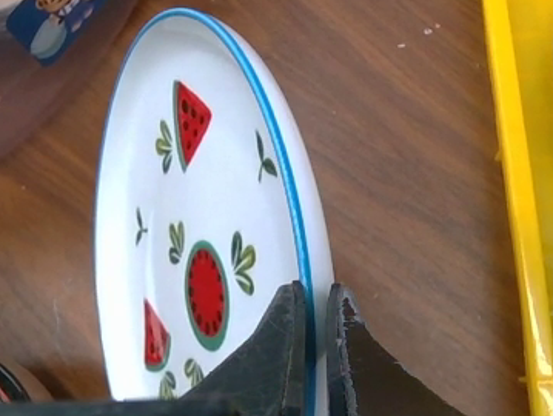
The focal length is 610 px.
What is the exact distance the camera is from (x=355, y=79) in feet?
1.26

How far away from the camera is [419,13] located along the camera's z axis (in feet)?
1.27

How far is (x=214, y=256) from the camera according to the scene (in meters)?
0.22

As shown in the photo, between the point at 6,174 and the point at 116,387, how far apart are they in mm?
194

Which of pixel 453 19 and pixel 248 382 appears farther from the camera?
pixel 453 19

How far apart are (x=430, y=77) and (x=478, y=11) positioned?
0.06 metres

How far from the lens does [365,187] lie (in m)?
0.36

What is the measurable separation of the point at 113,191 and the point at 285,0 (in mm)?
190

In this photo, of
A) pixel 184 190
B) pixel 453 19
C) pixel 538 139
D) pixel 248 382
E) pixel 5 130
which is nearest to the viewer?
pixel 248 382

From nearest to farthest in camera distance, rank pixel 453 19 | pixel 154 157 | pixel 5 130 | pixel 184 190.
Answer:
pixel 184 190 < pixel 154 157 < pixel 453 19 < pixel 5 130

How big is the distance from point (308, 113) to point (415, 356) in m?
0.16

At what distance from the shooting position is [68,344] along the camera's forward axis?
379mm

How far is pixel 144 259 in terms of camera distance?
290 millimetres

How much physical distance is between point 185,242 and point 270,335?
5.70 inches

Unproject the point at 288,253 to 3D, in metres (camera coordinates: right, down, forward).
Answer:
(0.004, 0.013, 0.177)

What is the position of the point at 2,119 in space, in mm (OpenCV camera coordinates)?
(-185, -60, 426)

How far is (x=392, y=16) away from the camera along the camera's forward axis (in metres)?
0.39

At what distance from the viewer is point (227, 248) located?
214 millimetres

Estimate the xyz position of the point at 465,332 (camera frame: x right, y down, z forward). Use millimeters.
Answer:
(106, 70, 331)

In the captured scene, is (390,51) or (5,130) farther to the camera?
(5,130)

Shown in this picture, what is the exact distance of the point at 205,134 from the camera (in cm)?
22.5

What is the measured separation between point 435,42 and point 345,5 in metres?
0.07

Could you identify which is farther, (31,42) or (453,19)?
(453,19)
